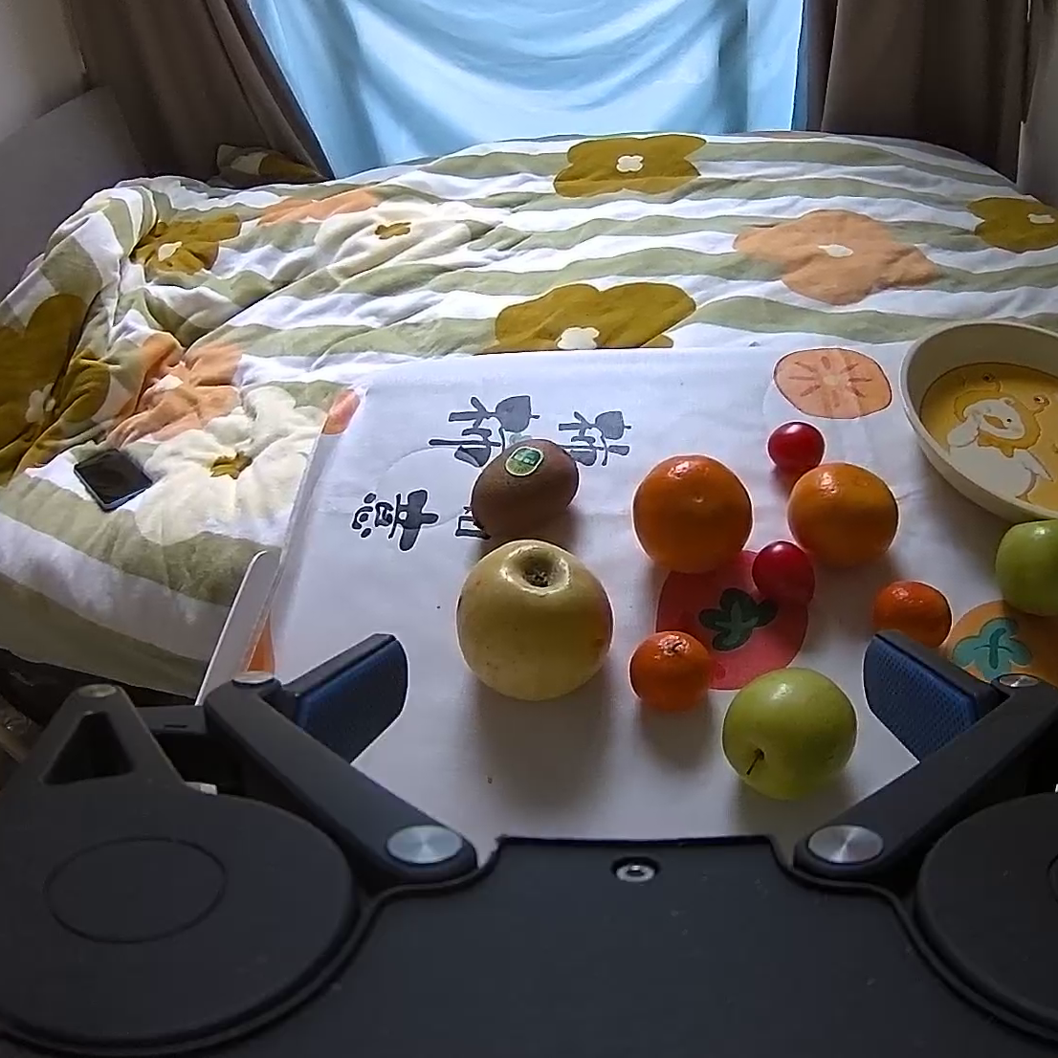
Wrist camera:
Does the green apple located at x=788, y=732 appear to the left or to the right of the kiwi located at x=528, y=485 in the frame? right
What camera-frame translation would place the fruit-print cloth located at x=400, y=511 exactly where the green apple located at x=788, y=732 is (left/right, up/down, forward/back)? 20.3 centimetres to the right; 7.8 centimetres down; 15.9 centimetres back
Is the kiwi located at x=528, y=485 narrow enough for a parallel gripper with a 2 centimetres stroke? Answer yes or no. no
Would a robot that picked up the green apple located at x=788, y=732 and carried it to the kiwi located at x=528, y=485 need to move it farther from the camera or closer to the camera? farther
If the green apple located at x=788, y=732 were slid to the kiwi located at x=528, y=485, which way would it move in the image, down or up? up
